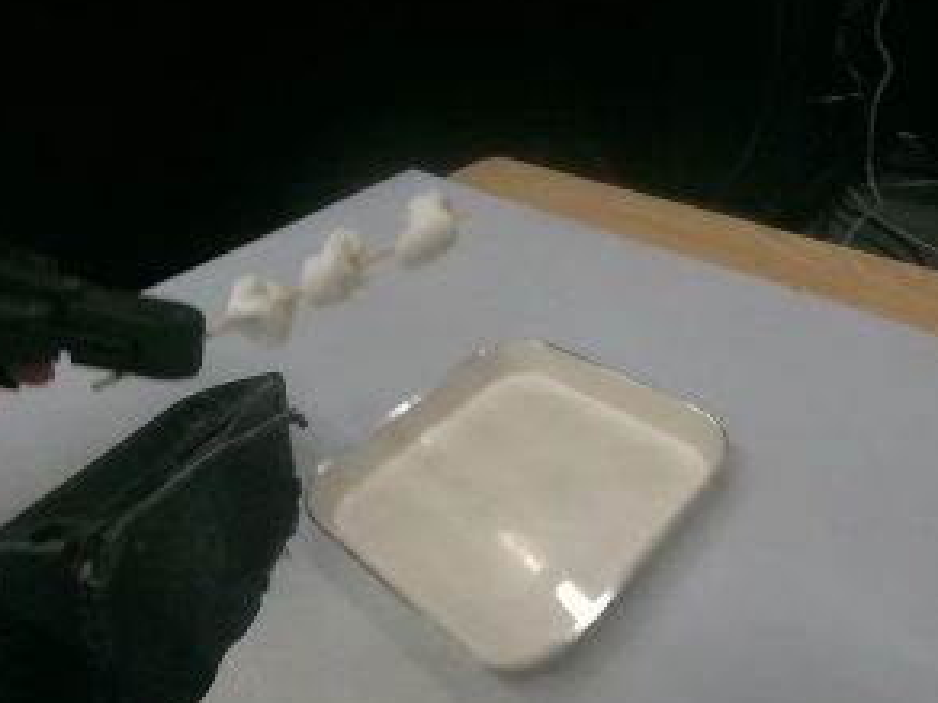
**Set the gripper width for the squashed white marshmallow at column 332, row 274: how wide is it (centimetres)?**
1.8 centimeters

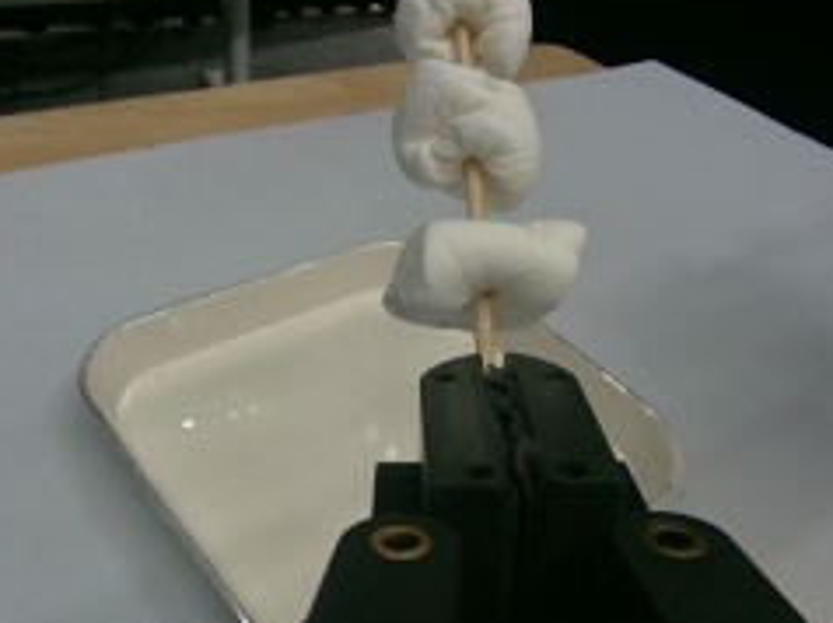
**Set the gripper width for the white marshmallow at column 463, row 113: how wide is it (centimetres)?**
2.5 centimeters

